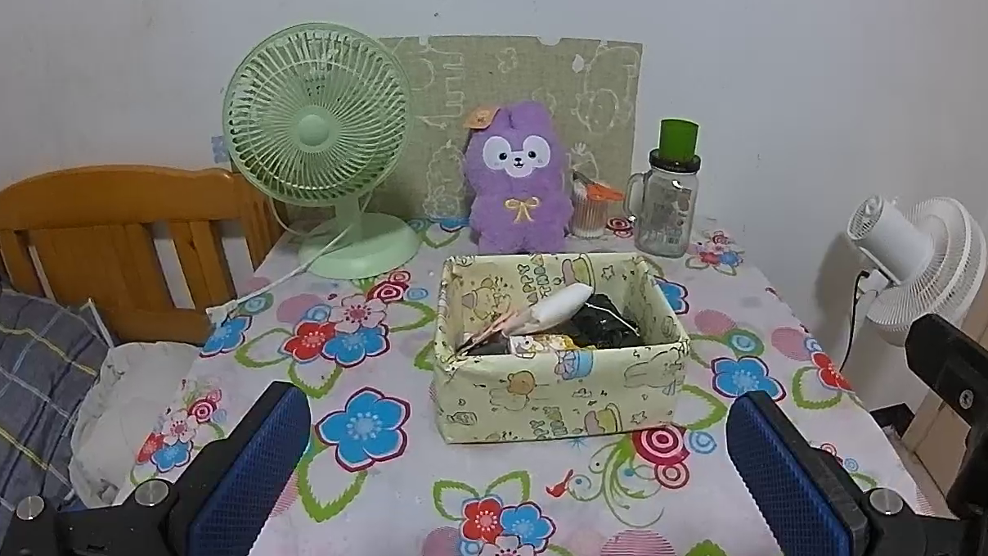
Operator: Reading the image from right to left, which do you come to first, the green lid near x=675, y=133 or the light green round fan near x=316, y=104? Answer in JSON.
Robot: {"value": "the green lid"}
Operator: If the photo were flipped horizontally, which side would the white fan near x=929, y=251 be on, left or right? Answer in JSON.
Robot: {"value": "left"}
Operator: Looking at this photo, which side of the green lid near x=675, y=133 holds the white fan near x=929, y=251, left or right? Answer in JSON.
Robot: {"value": "right"}
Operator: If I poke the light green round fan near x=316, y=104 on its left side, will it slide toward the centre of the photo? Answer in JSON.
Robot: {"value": "yes"}
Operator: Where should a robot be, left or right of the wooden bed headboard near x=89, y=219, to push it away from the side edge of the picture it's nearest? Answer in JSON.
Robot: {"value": "left"}
